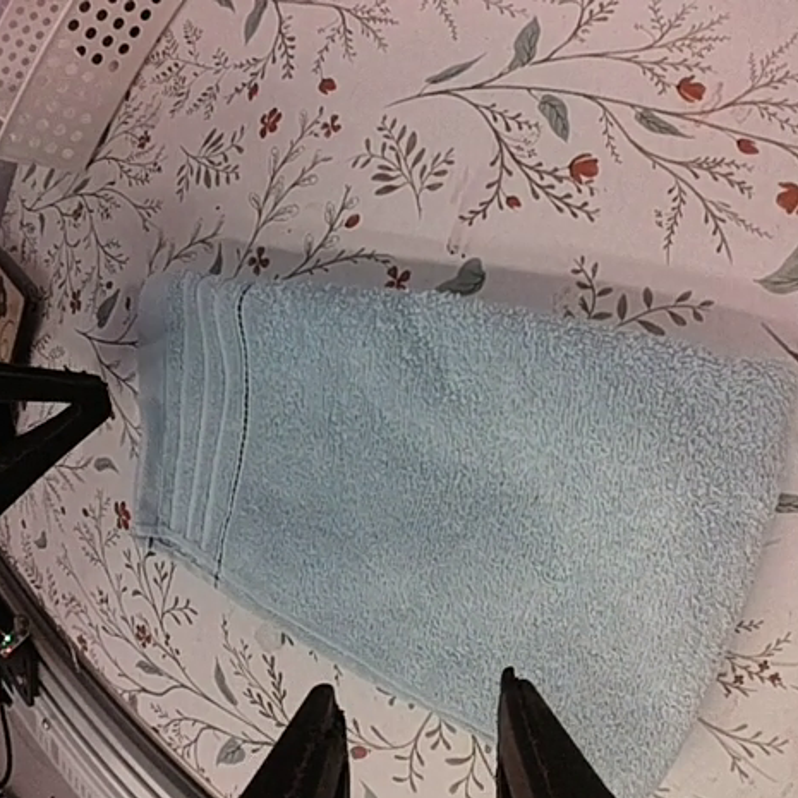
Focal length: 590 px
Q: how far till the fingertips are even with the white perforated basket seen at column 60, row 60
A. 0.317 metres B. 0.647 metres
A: A
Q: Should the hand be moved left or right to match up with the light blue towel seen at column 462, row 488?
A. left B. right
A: B
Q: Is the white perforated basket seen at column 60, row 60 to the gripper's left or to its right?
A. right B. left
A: B
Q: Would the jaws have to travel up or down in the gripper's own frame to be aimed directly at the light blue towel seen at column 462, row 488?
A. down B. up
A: A
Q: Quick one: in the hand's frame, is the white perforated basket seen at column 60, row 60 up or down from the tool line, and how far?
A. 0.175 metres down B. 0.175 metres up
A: B
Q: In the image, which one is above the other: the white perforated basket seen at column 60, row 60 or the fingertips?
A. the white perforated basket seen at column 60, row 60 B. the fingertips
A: A
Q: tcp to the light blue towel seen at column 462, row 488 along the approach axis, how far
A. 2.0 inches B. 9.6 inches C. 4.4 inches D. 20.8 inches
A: C
